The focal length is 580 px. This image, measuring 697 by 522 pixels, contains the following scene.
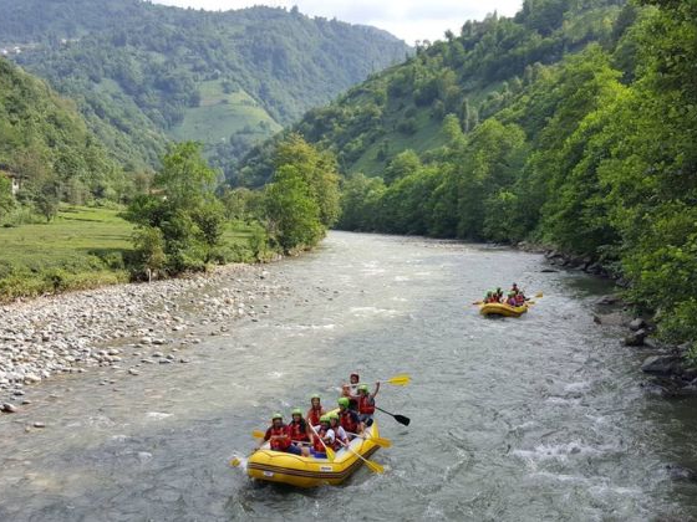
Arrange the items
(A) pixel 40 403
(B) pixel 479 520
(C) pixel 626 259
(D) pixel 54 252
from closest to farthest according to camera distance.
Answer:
(B) pixel 479 520, (A) pixel 40 403, (C) pixel 626 259, (D) pixel 54 252

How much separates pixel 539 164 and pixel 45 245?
5197 cm

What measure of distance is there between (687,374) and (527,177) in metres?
58.1

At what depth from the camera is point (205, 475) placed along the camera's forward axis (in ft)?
48.0

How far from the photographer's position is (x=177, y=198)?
51.3 meters

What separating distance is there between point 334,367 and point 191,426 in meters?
7.27

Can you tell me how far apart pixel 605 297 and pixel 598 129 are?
18.3 metres

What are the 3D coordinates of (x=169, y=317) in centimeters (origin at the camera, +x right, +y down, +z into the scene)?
(-952, 303, 3118)

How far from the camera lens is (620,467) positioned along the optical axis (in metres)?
14.5

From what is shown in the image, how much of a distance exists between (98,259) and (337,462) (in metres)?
34.5

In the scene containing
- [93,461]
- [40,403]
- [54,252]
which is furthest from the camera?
[54,252]

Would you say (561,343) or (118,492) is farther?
(561,343)

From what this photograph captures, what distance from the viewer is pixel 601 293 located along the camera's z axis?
123 feet

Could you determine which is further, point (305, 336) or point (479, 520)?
point (305, 336)

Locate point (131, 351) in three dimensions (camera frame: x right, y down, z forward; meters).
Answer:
(-9.28, 3.86, 25.03)

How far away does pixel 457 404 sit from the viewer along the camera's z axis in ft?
63.8

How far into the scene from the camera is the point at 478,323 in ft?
101

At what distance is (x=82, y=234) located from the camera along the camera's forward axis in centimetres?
5900

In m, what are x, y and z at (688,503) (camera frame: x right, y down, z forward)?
(7.45, 5.33, 12.48)

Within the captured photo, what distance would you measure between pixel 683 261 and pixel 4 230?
61.3m

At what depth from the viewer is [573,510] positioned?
12748 millimetres

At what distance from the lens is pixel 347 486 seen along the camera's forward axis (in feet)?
47.5
